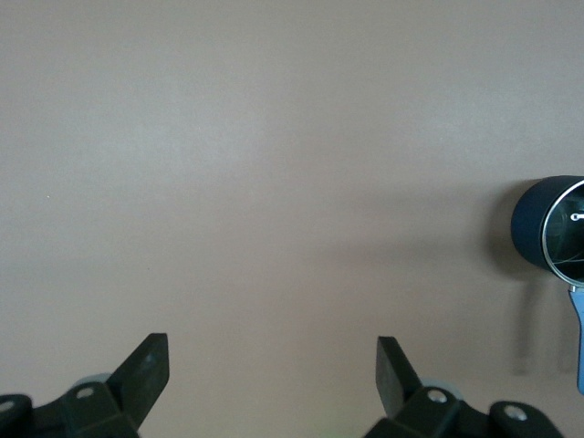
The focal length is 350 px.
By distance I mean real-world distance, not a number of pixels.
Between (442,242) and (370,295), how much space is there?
15.3 cm

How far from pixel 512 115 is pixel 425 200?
7.64 inches

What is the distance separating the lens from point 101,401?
0.333ft

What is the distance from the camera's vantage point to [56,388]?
65.7 centimetres

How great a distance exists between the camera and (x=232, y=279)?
62.1 cm

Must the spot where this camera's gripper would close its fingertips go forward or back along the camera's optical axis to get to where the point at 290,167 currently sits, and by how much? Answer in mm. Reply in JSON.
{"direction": "forward", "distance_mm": 425}

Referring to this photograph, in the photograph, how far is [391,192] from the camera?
0.595 metres

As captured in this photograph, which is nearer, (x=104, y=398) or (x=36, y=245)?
(x=104, y=398)

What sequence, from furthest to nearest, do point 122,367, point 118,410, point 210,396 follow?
point 210,396 → point 122,367 → point 118,410

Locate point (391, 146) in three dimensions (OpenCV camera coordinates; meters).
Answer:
(0.160, -0.126, 0.583)

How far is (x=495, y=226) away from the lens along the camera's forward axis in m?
0.603

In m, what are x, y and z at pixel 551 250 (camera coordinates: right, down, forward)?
(0.428, 0.046, 0.584)

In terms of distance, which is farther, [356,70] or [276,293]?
[276,293]

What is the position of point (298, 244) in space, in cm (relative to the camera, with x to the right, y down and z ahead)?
(0.7, 3.6, 61.0)

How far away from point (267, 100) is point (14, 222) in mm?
485

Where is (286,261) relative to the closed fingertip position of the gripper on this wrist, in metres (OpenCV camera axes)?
(-0.005, 0.005, 0.451)

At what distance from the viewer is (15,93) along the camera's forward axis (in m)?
0.573

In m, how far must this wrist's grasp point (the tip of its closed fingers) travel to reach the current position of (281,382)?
0.542

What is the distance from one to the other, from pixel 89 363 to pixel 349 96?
0.664 meters

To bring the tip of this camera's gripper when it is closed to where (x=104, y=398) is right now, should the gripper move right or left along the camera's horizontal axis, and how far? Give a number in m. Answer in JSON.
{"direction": "left", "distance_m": 0.046}

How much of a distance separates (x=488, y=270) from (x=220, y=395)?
1.763ft

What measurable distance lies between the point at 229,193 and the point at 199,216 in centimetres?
6.6

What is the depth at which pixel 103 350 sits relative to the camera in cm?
64.5

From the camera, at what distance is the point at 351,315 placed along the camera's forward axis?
24.84 inches

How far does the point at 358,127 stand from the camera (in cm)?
57.9

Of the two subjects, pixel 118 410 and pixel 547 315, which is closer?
pixel 118 410

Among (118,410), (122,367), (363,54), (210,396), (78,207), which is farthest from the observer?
(210,396)
